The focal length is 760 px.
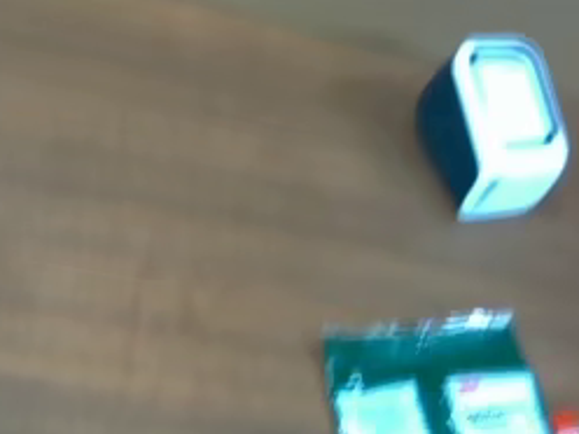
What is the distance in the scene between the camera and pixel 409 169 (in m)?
0.665

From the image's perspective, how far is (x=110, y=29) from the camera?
631mm

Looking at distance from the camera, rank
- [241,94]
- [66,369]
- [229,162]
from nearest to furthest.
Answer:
[66,369], [229,162], [241,94]

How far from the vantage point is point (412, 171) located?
26.17 inches

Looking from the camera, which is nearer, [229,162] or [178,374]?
[178,374]

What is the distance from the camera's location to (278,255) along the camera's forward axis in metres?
0.557

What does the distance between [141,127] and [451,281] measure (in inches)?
10.46

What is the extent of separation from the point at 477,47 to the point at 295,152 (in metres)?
0.167

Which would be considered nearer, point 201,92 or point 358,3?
point 201,92

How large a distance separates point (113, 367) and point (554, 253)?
393 millimetres

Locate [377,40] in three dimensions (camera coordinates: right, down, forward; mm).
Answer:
(78, -166, 742)

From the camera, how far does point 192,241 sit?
1.753ft

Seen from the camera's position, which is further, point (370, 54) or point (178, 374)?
point (370, 54)

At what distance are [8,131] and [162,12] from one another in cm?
20.4

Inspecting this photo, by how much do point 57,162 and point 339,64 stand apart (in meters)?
0.298

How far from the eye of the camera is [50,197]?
509 millimetres

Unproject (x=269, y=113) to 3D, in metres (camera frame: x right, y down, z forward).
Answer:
(-0.019, -0.087, 0.643)

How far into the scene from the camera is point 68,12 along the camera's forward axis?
2.048 ft

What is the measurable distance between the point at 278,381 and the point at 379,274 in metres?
0.130

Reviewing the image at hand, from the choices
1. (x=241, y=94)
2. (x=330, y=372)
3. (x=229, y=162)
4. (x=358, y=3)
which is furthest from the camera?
(x=358, y=3)

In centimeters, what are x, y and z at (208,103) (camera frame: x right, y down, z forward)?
(-6.8, -9.3, 62.2)

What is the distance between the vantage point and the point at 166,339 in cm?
48.1

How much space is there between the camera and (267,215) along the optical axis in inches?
22.65
